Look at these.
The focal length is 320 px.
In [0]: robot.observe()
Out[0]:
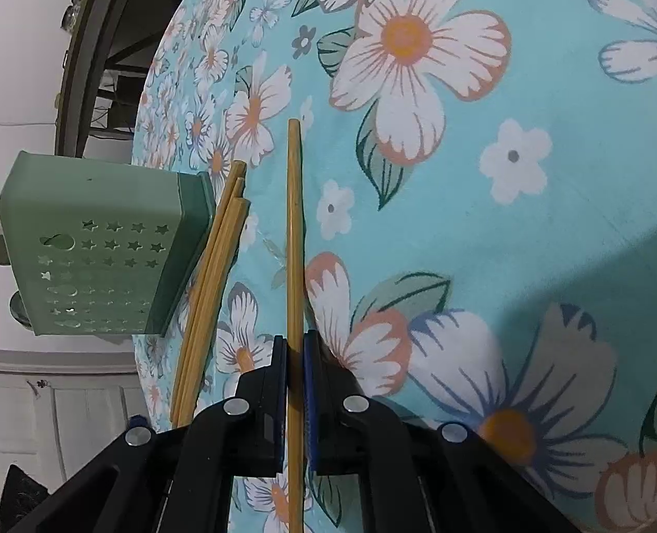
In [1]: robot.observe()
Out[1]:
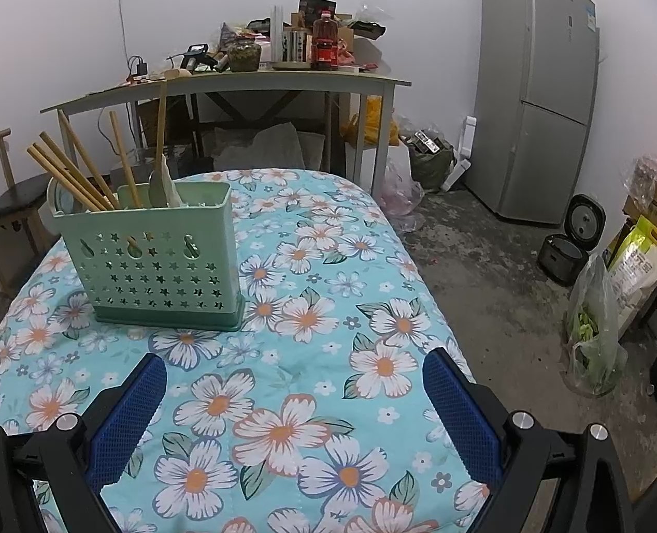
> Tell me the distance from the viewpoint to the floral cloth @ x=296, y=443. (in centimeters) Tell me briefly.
The depth is 22.4 cm.
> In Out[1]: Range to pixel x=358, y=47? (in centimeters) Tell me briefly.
Its depth is about 173.2 cm.
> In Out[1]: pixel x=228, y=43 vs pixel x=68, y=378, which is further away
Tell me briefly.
My answer is pixel x=228, y=43.
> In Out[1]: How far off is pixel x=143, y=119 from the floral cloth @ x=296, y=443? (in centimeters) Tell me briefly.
It comes to 174.0 cm.
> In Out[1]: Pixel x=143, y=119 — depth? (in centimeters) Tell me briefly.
The depth is 135.8 cm.
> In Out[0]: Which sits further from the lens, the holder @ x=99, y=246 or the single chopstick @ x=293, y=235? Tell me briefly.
It's the holder.
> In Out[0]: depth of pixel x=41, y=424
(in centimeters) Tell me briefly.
Estimated at 92.4 cm.
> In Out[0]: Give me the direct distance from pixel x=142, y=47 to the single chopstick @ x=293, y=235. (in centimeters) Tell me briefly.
About 180.0 cm, straight-line.
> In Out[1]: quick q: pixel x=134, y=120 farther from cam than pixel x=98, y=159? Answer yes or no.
no
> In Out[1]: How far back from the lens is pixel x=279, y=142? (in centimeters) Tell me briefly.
Maybe 137.2 cm.
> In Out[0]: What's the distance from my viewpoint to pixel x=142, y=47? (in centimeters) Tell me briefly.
Its depth is about 115.6 cm.
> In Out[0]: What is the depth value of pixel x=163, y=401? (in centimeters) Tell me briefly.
Pixel x=163, y=401 sits about 29.1 cm away.
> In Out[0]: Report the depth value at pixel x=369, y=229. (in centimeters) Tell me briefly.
Somewhere near 9.2 cm.
